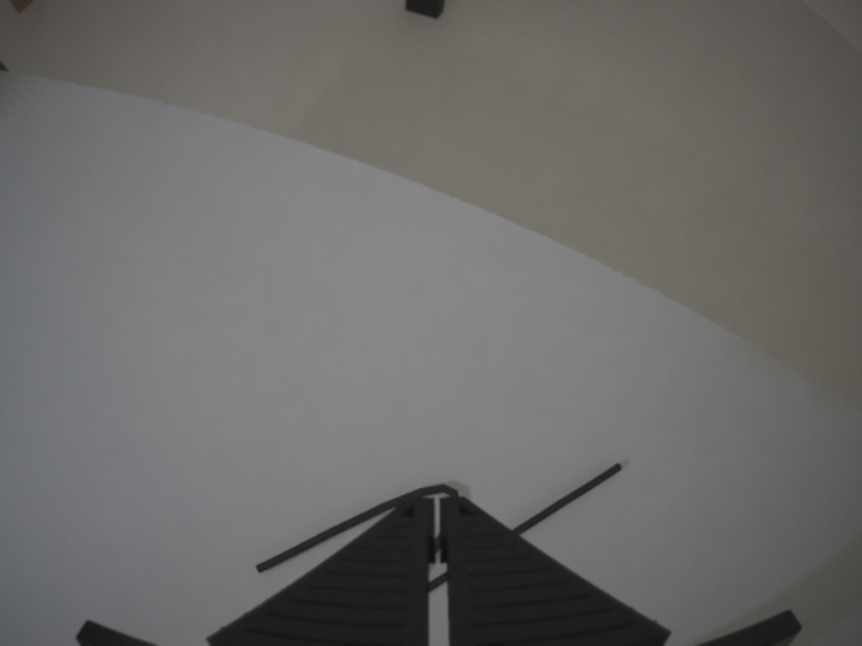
For alignment with the spot at pixel [23, 171], is a left correction of the hand required?
yes
How far forward, along the gripper's axis, is the spot at pixel [558, 420] from the tips of the jaws? Tell me briefly.
I'd say 11.8cm.
What's the left-right separation from the fingertips to the spot at pixel [558, 420]? Tell me briefly.
Looks like 6.8cm right.
How far ahead, along the approach direction, is the spot at pixel [23, 171] from the gripper fingers? Tell me briefly.
17.3cm more.
